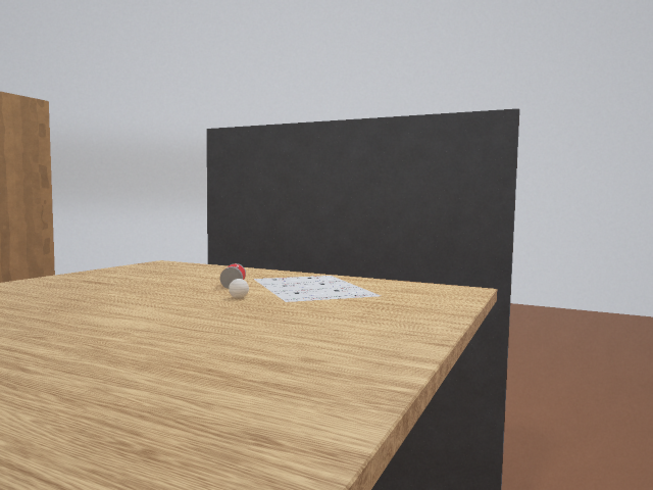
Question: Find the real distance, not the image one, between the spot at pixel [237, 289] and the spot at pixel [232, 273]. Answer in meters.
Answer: 0.127

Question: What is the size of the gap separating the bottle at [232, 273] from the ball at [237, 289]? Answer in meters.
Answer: 0.084

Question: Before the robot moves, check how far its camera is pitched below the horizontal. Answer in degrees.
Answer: 5

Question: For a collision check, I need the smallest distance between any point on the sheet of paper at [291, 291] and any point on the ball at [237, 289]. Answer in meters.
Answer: 0.063

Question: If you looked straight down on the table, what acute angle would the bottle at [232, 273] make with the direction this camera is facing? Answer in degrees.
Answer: 2

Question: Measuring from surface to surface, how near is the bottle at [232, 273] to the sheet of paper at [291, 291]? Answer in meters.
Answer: 0.037

